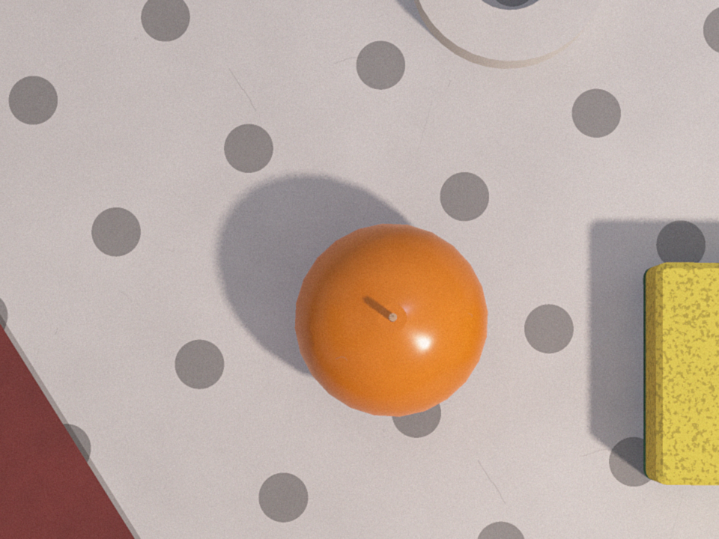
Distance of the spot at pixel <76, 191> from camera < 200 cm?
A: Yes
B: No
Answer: A
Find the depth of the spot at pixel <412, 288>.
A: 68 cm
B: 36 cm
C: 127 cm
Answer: A
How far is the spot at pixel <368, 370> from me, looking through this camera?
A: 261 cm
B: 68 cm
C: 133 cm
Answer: B
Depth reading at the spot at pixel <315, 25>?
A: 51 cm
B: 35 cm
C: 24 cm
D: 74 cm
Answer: D
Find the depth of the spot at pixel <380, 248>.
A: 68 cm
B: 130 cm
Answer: A
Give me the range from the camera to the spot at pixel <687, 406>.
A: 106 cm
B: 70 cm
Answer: B
